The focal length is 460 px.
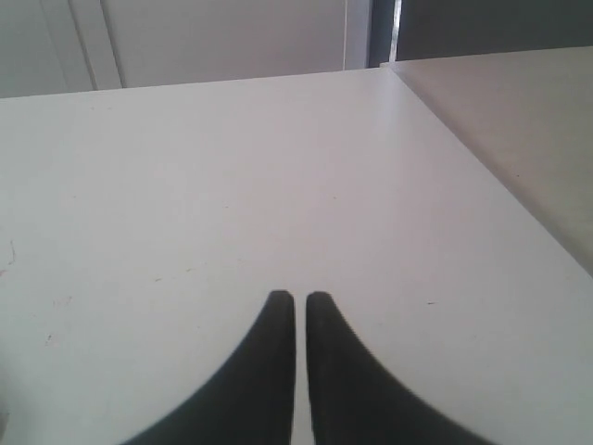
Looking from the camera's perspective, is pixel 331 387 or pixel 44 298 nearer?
pixel 331 387

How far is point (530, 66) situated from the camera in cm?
72.0

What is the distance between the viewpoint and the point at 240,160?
0.501m

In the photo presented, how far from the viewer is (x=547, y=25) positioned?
0.903 m

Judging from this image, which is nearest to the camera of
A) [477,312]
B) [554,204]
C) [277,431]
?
[277,431]

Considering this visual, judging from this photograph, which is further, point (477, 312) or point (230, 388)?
point (477, 312)

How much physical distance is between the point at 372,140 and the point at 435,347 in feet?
0.923

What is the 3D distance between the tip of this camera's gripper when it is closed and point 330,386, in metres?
0.049

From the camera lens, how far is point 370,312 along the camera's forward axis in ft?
1.070

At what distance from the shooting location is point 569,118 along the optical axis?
0.572 meters

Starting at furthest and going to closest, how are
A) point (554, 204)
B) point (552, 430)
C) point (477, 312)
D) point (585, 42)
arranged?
point (585, 42) > point (554, 204) > point (477, 312) > point (552, 430)

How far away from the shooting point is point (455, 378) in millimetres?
285

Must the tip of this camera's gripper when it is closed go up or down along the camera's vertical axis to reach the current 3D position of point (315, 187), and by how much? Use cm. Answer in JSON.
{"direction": "up", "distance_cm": 4.8}

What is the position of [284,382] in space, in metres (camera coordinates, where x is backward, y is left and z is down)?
(-0.075, 0.002, 0.029)

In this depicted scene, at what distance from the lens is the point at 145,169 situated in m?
0.492

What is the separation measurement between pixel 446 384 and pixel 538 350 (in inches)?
2.70

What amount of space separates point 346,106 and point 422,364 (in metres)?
0.392

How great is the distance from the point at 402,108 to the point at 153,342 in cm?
43.1

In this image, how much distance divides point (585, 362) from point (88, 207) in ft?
1.373

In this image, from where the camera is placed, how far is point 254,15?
0.914 m

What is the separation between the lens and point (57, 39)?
889mm

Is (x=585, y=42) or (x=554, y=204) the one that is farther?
(x=585, y=42)

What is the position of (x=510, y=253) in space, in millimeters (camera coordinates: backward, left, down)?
(-370, -173, 41)

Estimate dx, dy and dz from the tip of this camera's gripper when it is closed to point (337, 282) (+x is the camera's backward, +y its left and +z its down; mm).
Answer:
(-230, -31, 28)

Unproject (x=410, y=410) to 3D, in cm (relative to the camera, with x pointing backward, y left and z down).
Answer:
(-6.4, -1.6, 2.9)

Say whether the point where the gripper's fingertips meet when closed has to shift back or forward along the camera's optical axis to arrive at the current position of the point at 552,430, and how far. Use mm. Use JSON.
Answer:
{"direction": "forward", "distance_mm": 137}

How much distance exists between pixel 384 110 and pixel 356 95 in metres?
0.062
